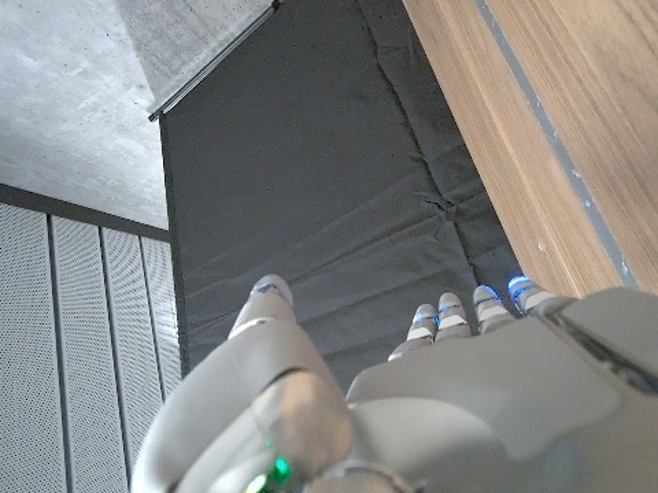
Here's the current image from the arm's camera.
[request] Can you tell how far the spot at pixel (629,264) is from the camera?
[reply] 0.19 meters
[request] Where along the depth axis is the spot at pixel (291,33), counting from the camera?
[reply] 0.90 meters
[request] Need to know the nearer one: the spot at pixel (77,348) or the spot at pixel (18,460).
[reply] The spot at pixel (18,460)
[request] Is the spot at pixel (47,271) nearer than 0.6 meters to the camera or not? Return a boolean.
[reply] False
